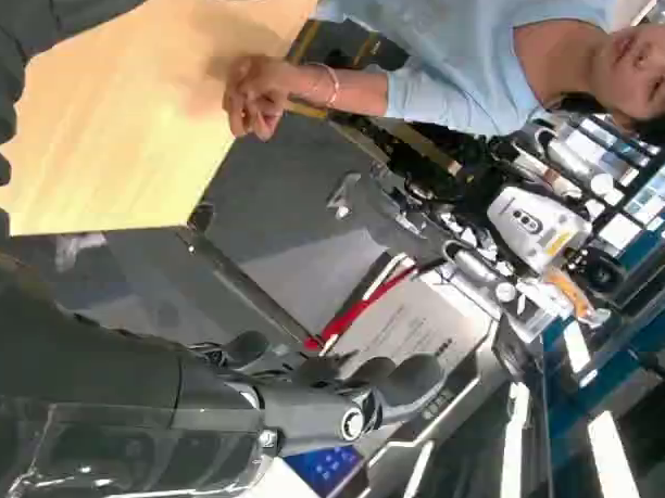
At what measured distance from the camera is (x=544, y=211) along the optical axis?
1837mm

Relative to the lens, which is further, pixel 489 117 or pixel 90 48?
pixel 489 117

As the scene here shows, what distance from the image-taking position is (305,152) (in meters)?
2.775

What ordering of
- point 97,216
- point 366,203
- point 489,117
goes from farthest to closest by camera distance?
point 366,203 > point 489,117 > point 97,216

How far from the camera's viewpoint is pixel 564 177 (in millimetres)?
1910

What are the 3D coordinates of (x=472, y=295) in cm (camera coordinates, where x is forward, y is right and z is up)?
(611.8, 180.7, -60.5)

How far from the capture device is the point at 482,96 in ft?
2.925

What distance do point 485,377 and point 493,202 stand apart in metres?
4.513

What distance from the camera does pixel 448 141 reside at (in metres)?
2.136

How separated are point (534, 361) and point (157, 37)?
5140mm

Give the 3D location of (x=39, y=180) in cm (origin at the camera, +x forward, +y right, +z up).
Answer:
(45.9, -29.0, 6.8)

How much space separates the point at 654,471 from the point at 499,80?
2767 mm

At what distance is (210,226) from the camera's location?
243.5 cm

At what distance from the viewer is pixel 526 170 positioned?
6.406 ft

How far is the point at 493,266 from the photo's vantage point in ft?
6.661

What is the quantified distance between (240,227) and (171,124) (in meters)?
2.189

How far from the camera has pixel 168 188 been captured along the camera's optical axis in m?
0.640

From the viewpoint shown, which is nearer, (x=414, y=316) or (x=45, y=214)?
(x=45, y=214)

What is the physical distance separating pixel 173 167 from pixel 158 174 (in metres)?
0.024

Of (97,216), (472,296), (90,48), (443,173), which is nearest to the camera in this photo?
(90,48)

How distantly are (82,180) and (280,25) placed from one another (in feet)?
1.034

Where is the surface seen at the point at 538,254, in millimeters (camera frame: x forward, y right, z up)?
(1867, 814, -21)

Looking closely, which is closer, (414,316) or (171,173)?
(171,173)
